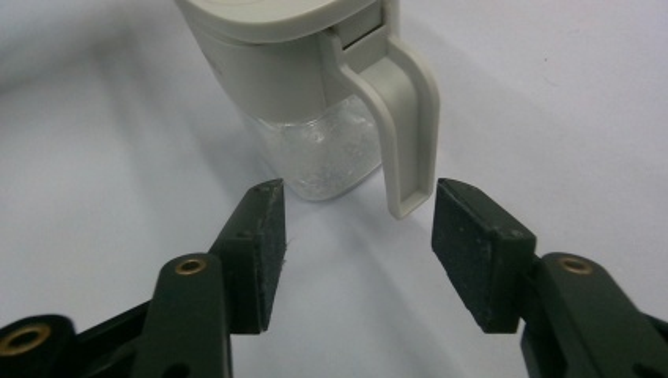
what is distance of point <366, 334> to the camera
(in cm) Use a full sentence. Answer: The camera sees point <366, 334> at a depth of 15.0 cm.
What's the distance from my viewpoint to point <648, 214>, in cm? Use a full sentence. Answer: The camera is separated from point <648, 214> by 15.7 cm.
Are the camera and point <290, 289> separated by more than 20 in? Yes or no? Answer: No.
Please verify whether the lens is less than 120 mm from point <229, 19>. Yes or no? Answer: Yes.
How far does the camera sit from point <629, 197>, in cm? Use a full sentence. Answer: The distance from the camera to point <629, 197> is 16.3 cm.
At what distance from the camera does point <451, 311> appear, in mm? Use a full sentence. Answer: From where the picture was taken, point <451, 311> is about 150 mm away.
